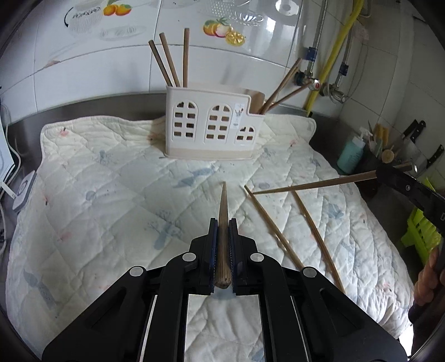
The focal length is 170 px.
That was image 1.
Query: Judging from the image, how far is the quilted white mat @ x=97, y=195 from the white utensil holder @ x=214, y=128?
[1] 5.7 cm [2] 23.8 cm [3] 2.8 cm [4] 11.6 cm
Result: 2
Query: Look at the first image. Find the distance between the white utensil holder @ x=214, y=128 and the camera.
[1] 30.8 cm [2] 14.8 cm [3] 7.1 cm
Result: 1
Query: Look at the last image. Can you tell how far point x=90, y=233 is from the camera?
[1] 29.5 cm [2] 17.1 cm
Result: 2
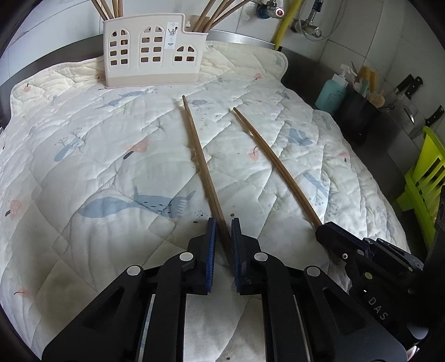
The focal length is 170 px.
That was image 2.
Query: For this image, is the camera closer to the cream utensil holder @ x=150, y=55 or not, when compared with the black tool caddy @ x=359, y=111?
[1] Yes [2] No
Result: 1
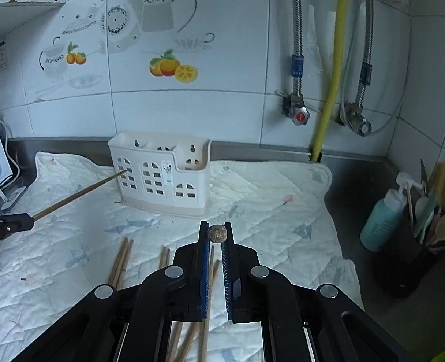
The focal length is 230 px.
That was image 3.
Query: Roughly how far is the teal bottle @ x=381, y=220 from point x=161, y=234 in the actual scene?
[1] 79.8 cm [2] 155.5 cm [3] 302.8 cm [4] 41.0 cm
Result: 4
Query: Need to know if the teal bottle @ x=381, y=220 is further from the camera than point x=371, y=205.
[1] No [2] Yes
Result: 1
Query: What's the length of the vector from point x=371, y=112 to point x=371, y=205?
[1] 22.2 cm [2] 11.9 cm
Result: 1
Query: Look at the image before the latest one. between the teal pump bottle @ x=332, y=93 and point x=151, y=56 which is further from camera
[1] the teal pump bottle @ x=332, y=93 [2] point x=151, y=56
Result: 1
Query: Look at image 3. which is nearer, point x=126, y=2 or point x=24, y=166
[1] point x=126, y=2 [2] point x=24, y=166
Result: 1
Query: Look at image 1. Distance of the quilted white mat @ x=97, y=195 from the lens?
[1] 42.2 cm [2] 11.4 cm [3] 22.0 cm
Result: 3
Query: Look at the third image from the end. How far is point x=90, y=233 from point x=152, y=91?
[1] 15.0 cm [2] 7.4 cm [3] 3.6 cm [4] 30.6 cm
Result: 4
